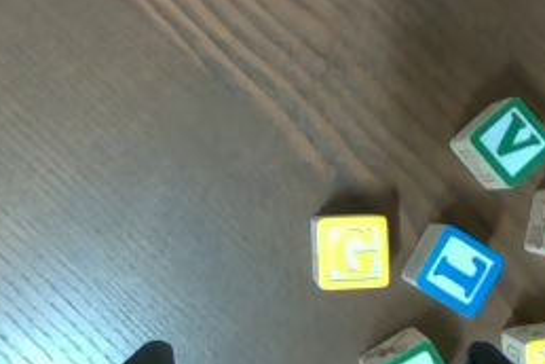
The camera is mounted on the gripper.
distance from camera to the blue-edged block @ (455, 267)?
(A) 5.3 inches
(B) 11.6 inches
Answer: (B)
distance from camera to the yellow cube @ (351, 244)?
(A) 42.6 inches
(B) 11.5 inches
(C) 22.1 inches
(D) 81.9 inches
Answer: (B)
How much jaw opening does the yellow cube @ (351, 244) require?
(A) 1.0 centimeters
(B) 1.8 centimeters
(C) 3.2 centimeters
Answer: (C)
